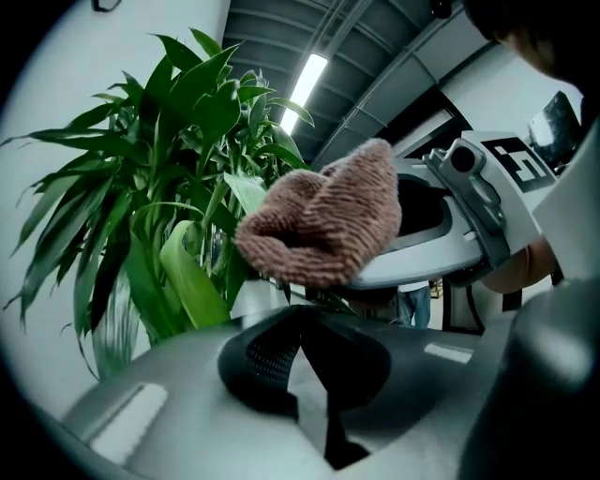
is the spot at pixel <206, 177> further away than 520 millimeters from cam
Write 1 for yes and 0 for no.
0

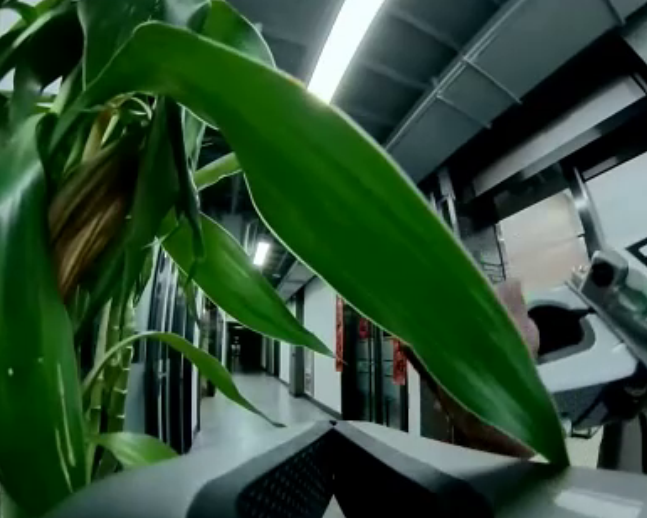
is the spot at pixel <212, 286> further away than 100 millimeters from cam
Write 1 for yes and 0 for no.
1

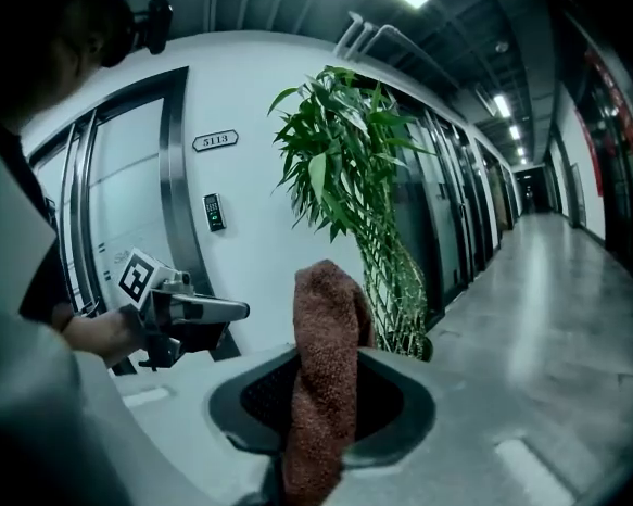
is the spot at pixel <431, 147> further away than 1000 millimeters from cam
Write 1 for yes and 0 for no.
1

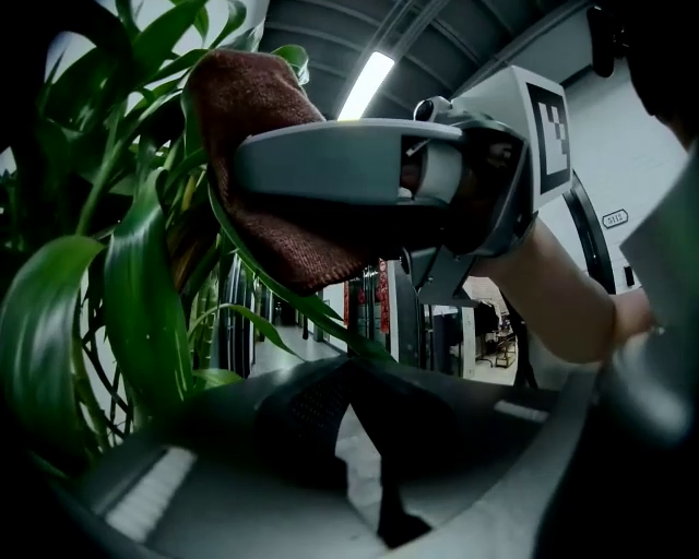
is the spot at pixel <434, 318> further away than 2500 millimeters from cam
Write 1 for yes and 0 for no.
0

